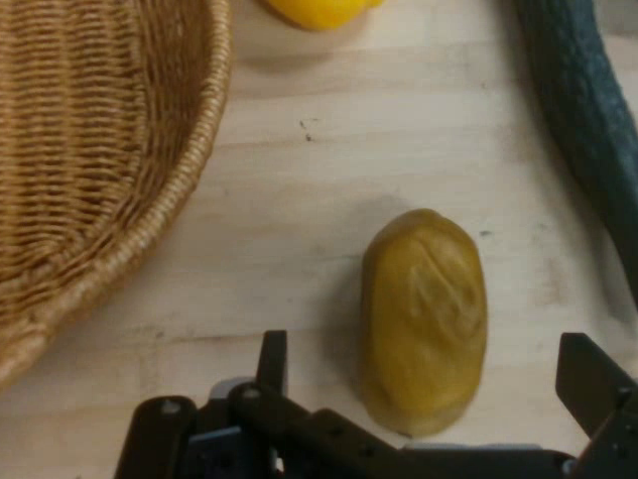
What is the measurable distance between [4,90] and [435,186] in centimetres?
21.7

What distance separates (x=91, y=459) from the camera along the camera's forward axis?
260 mm

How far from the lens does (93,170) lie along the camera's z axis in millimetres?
290

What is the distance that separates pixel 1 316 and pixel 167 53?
0.479 feet

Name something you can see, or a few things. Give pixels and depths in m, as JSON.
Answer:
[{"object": "potato", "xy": [425, 319], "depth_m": 0.227}]

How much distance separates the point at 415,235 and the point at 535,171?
0.10 m

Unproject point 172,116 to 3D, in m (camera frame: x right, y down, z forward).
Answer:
(-0.071, -0.060, 0.296)

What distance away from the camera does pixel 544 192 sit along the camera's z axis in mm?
302

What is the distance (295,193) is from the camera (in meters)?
0.30

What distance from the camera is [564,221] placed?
0.978 ft

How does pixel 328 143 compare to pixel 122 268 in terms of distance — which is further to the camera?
pixel 328 143

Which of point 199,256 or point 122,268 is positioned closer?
point 122,268

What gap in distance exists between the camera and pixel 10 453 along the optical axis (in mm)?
260

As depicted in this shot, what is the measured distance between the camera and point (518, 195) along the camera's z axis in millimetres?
301

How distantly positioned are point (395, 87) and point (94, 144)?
0.15m

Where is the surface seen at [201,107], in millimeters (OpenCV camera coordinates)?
(-43, -49, 225)

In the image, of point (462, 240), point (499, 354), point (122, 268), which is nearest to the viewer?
point (122, 268)

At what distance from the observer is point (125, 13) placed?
0.32 meters
